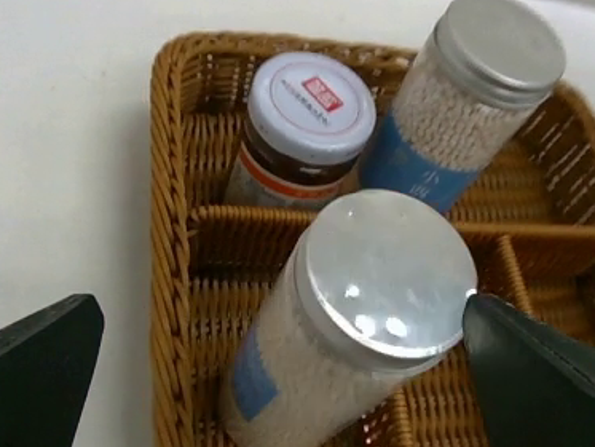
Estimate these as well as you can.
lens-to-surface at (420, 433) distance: 322 mm
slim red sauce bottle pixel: not visible
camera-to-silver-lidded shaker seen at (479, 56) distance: 258 mm
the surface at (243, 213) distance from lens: 299 mm
